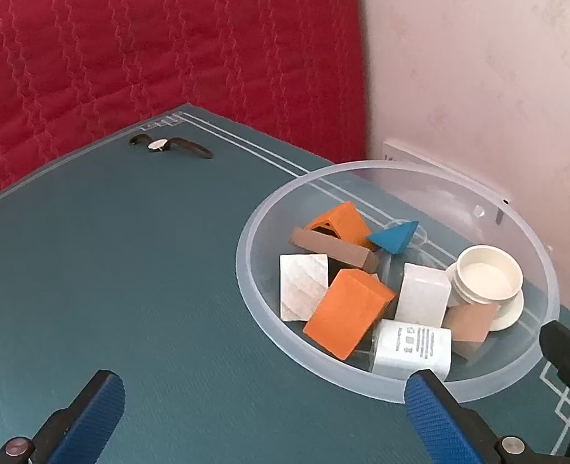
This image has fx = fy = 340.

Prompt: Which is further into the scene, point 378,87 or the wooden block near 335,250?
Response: Point 378,87

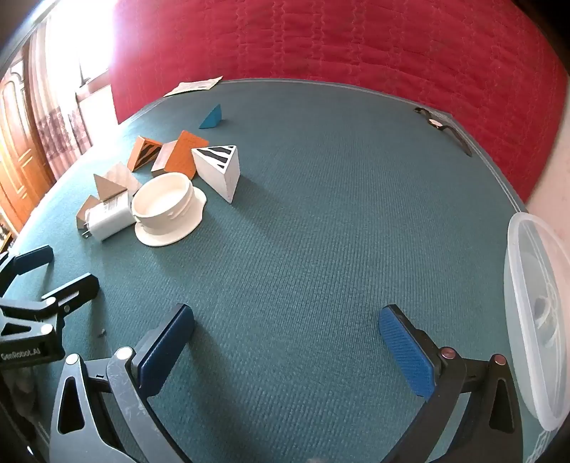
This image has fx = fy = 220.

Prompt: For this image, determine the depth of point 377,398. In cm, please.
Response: Roughly 8.2 cm

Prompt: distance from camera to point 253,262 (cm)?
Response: Roughly 13.2 cm

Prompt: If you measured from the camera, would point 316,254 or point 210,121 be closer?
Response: Point 316,254

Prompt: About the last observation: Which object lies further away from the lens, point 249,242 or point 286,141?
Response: Point 286,141

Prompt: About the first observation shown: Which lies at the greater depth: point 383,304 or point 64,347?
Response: Point 64,347

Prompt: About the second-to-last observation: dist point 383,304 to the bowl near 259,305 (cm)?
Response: Roughly 6.6 cm

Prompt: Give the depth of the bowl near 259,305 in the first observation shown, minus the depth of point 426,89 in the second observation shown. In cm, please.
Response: -18.9 cm

